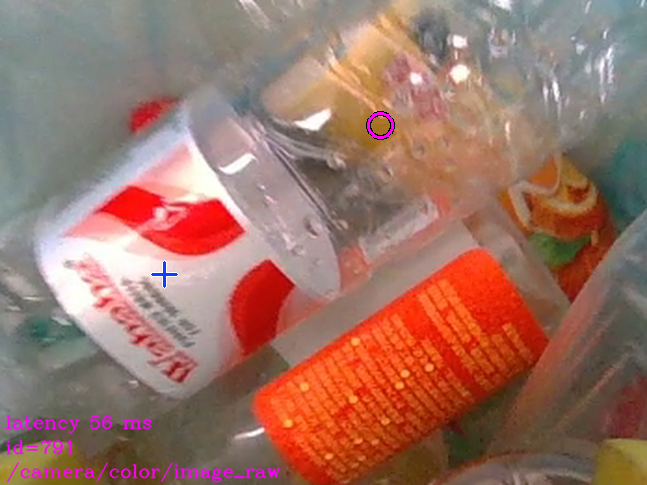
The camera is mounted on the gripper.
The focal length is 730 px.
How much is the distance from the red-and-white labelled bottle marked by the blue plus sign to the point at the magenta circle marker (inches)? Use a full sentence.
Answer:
The red-and-white labelled bottle marked by the blue plus sign and the point at the magenta circle marker are 2.3 inches apart.
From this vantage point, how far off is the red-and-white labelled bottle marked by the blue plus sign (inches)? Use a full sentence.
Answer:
The distance between the lens and the red-and-white labelled bottle marked by the blue plus sign is 6.5 inches.
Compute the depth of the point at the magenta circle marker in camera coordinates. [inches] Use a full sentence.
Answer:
The point at the magenta circle marker has a depth from the camera of 6.4 inches.
